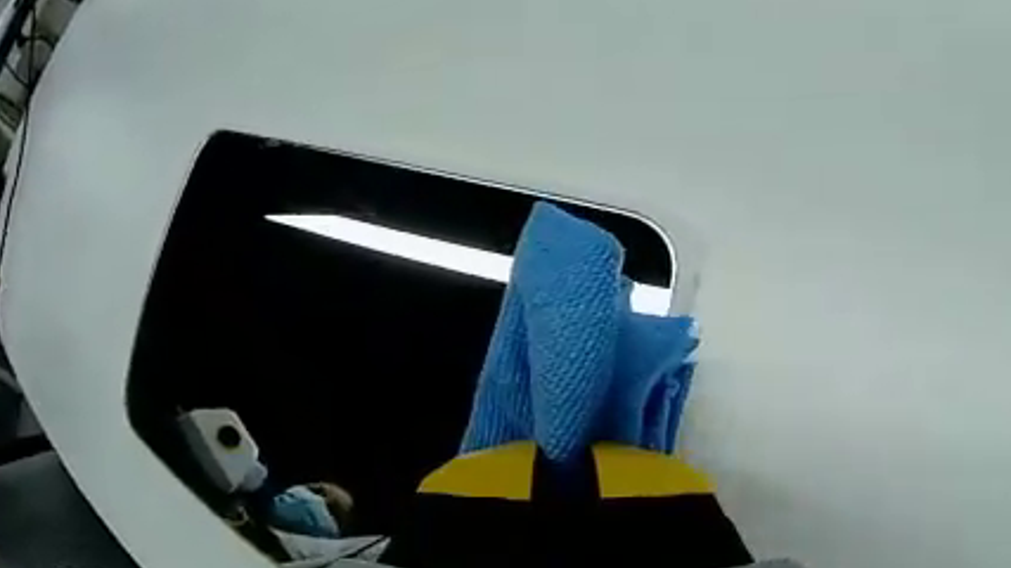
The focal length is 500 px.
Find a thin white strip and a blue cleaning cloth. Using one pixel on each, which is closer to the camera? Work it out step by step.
Thin white strip: at (458, 259), depth ~ 15.5 cm
Blue cleaning cloth: at (581, 372), depth ~ 9.8 cm
Compare the depths: 9.8 < 15.5
Closer to the camera: blue cleaning cloth
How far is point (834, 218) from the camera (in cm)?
13.6
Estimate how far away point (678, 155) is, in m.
0.155
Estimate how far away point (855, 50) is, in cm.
15.3
